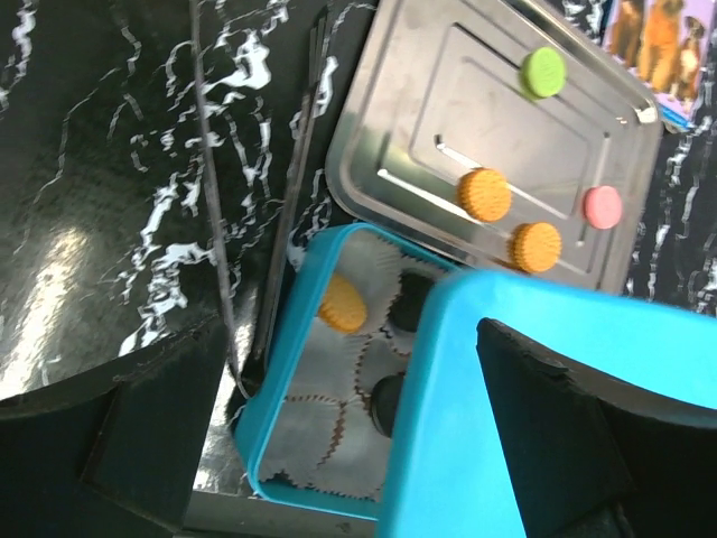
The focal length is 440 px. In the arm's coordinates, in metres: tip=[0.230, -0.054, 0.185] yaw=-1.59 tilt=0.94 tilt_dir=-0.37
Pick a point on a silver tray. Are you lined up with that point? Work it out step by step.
Silver tray: at (437, 109)
Spot straight below the gripper: (251, 298)
Gap right in the image ≈ 0.153 m
Gap up in the image ≈ 0.157 m
Image right, in the arm's axes = (cos(yaw), sin(yaw)) = (cos(-1.59), sin(-1.59)) = (-0.019, -1.000)
Image up, in the arm's axes = (-sin(yaw), cos(yaw)) = (1.000, -0.019)
Move = gap right × image right + gap up × image up = 0.153 × (-0.019, -1.000) + 0.157 × (1.000, -0.019) = (0.154, -0.156) m
Goal = tip + move = (0.230, -0.054) + (0.154, -0.156) = (0.384, -0.210) m
Length of the move = √(0.154² + (-0.156)²) = 0.219 m
Lined up (within 0.02 m)? 0.219 ≥ 0.02, so no
